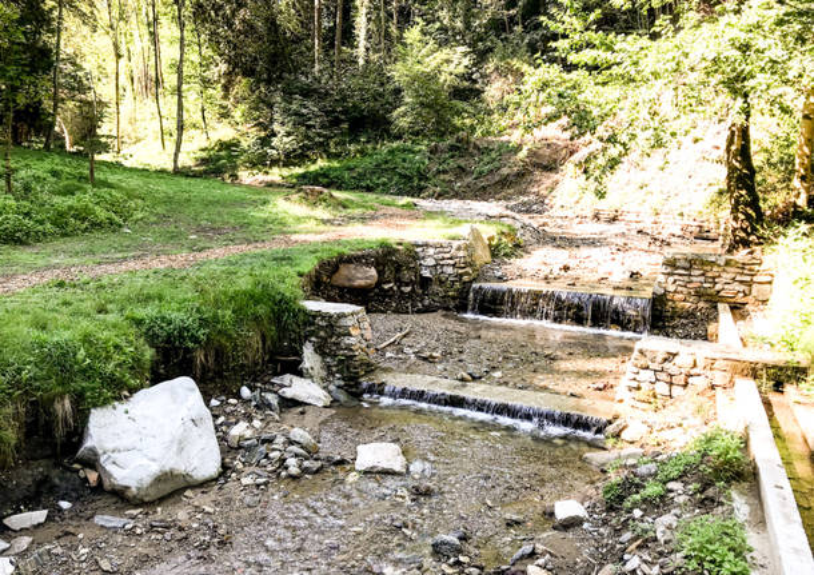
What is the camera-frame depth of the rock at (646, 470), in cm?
463.9
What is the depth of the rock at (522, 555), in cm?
393.0
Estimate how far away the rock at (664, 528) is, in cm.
368.6
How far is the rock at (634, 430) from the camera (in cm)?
580.9
